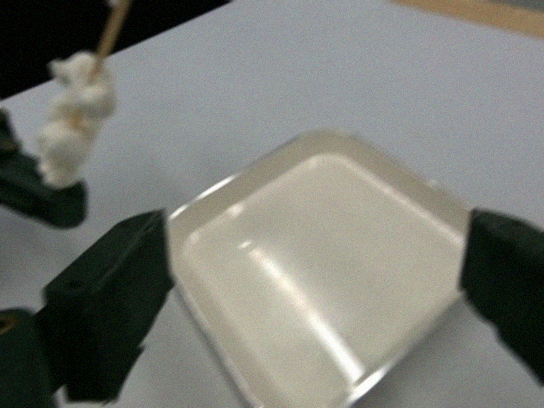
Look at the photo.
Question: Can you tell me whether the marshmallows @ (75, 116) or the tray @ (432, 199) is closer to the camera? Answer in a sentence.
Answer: The closer one is the marshmallows.

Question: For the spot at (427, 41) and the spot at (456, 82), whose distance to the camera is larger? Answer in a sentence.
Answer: The spot at (427, 41) is further.

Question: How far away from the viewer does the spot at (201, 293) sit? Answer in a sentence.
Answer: Its depth is about 21.2 centimetres.

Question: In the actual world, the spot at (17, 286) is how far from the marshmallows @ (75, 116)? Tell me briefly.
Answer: approx 15.0 centimetres

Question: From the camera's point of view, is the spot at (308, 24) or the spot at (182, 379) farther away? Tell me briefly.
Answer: the spot at (308, 24)

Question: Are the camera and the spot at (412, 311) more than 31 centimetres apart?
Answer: Nope

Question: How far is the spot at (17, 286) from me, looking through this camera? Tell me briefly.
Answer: Roughly 24.4 centimetres from the viewpoint.

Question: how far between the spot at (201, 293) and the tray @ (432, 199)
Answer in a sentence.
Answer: It comes to 14.4 centimetres.

